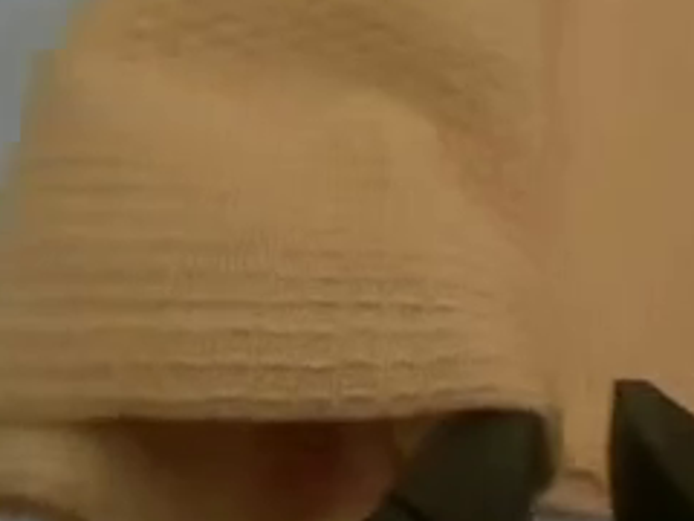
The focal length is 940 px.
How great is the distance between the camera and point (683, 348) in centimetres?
15.6

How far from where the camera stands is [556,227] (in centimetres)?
16.6

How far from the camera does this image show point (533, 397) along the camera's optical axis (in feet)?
0.328

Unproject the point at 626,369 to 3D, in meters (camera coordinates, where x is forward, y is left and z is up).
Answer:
(0.154, -0.047, -0.018)

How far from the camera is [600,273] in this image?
16.3cm

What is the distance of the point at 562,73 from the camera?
0.183 m

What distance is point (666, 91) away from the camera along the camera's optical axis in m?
0.184

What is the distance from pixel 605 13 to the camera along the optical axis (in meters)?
0.193

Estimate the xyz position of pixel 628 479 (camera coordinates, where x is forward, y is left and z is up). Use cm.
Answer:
(8.8, -2.8, -2.1)

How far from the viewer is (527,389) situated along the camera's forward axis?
0.100m

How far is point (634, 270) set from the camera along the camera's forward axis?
0.164 metres
